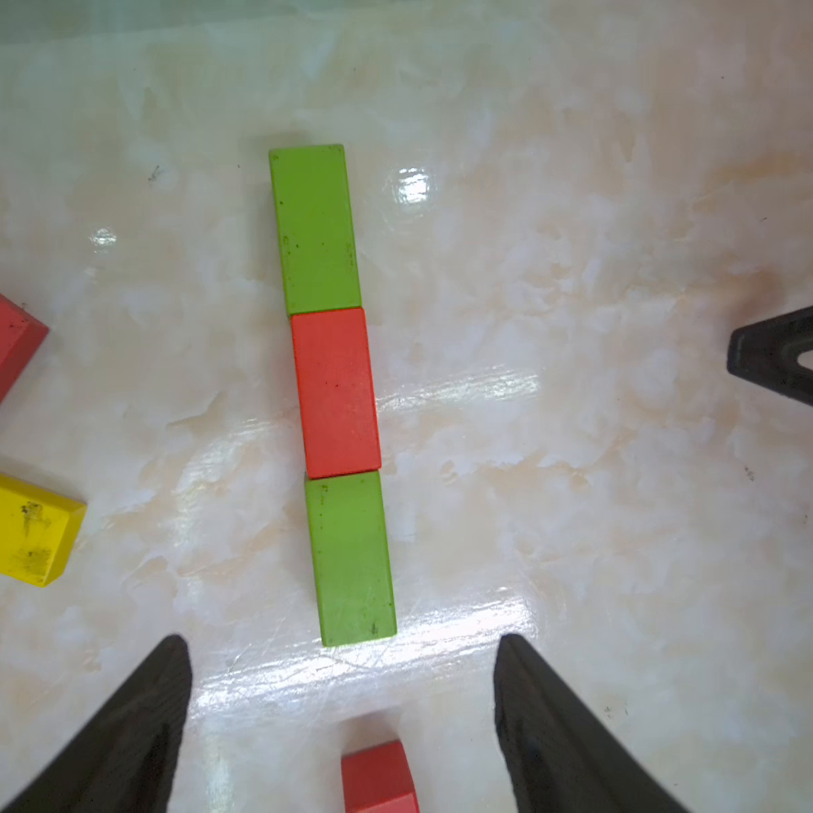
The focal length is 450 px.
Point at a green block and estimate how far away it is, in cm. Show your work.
Pixel: (351, 559)
Edge pixels: (313, 563), (388, 554)
Size in pixels = √((388 - 313)² + (563 - 554)²) = 76 px
Actual size ≈ 2.9 cm
Depth = focal length · actual size / size in pixels = 450 · 2.9 / 76 = 17.2 cm
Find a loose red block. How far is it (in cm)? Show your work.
Pixel: (379, 778)
Edge pixels: (343, 783), (411, 776)
Size in pixels = √((411 - 343)² + (783 - 776)²) = 68 px
Actual size ≈ 2.9 cm
Depth = focal length · actual size / size in pixels = 450 · 2.9 / 68 = 19.2 cm
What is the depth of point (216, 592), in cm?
19.9
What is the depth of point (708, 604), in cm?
21.8
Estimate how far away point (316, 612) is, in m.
0.202
